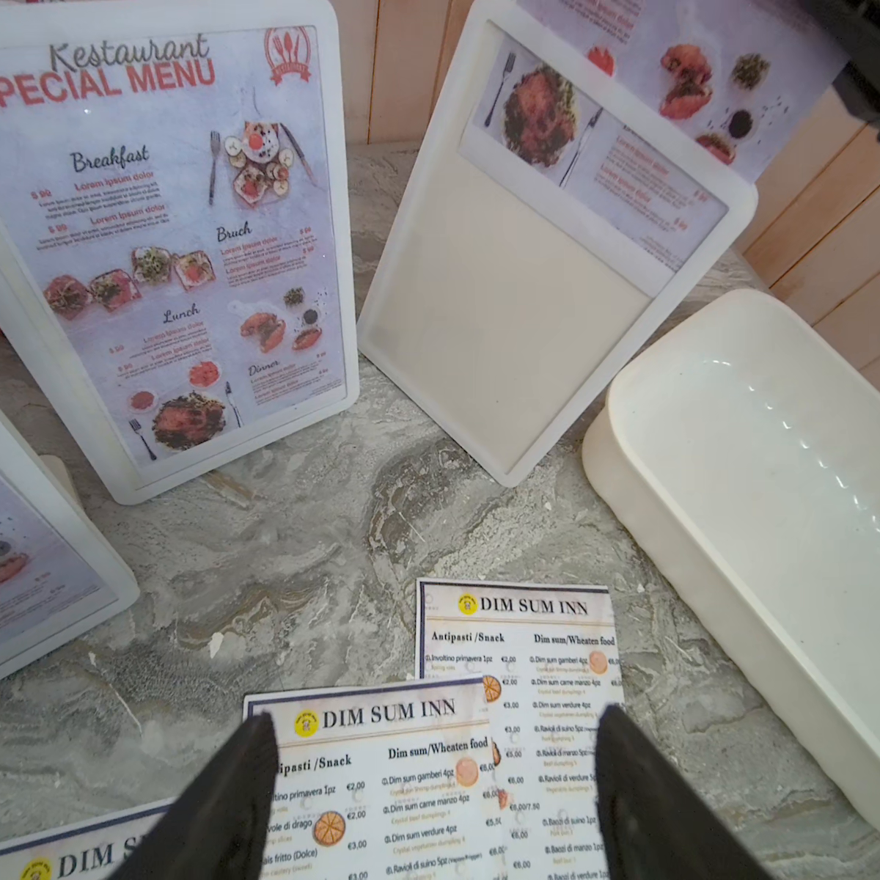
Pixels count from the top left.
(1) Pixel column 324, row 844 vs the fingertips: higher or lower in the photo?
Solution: Lower
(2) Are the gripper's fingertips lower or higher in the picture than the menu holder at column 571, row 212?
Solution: Lower
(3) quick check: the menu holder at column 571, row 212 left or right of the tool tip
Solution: Right
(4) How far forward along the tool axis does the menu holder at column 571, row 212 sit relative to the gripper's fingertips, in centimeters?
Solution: 21.7 cm
